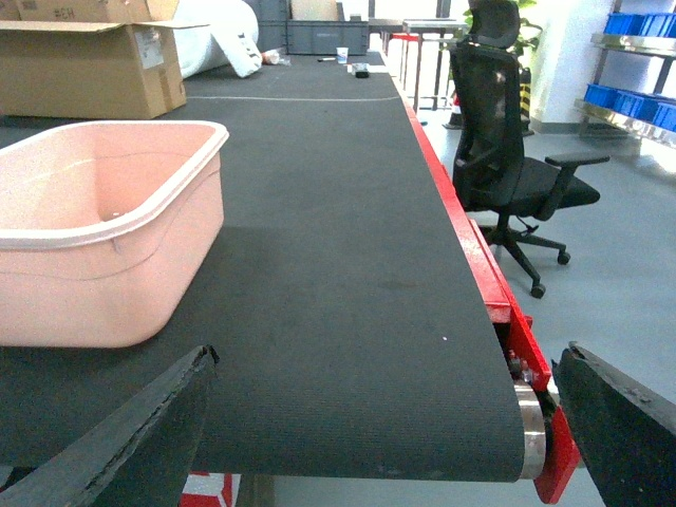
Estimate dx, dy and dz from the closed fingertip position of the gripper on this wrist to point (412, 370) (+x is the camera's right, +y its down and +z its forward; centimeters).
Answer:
(5.4, 7.6, 28.7)

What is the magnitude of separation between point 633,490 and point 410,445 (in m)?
0.29

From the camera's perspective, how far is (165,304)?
406 mm

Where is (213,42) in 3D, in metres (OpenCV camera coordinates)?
(-0.571, -0.968, 1.849)

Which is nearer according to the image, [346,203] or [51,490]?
[51,490]

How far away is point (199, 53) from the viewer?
1783 mm

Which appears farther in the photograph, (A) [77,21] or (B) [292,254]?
(A) [77,21]

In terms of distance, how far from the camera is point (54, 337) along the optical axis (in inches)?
14.86

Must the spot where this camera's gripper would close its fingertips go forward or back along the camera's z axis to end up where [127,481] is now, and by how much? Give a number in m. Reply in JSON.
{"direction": "back", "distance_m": 0.030}

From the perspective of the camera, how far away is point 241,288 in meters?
0.49

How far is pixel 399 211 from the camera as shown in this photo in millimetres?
690

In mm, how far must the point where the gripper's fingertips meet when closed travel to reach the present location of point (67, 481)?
64

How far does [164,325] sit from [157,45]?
1.11 meters

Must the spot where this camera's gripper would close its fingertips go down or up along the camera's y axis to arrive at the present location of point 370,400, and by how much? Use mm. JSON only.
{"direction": "down", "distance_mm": 97}

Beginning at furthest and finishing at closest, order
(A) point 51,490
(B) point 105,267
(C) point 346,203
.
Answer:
1. (C) point 346,203
2. (B) point 105,267
3. (A) point 51,490

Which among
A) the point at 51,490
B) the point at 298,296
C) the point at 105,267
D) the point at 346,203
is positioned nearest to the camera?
the point at 51,490

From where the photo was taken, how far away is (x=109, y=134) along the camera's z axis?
56.9 centimetres

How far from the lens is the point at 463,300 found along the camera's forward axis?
475 mm

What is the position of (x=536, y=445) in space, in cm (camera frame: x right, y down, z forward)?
(16.3, 15.5, 35.8)

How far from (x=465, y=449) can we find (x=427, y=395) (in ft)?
0.17

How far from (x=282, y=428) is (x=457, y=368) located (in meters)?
0.17

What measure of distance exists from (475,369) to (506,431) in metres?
0.06

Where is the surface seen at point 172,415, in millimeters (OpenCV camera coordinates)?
(-34, 30, 83)

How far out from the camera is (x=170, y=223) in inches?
15.71

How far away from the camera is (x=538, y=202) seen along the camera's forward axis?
1.69 metres

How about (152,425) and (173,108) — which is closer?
(152,425)

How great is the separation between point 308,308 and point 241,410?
0.14 meters
